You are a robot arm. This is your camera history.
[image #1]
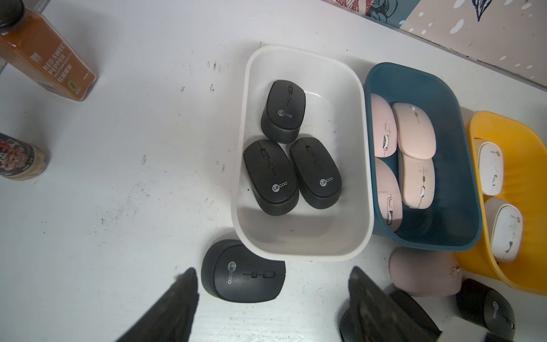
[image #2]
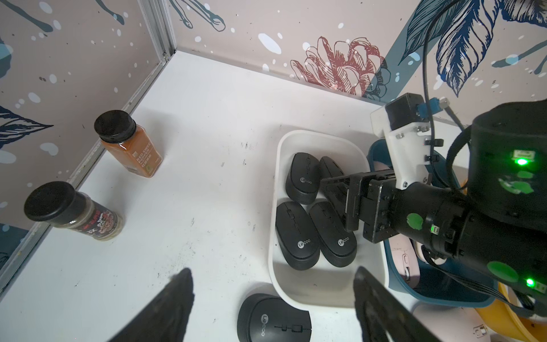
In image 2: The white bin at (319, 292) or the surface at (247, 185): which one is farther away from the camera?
The surface at (247, 185).
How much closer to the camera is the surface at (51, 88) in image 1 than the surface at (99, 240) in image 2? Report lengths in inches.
1.8 inches.
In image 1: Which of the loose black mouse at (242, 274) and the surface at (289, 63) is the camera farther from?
The surface at (289, 63).
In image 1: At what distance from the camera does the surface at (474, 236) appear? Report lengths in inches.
About 9.7 inches.
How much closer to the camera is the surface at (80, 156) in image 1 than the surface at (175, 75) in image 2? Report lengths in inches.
8.6 inches.
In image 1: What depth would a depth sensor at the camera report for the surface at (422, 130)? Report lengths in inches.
About 11.9 inches.
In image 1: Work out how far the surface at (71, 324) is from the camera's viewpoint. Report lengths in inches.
About 7.6 inches.
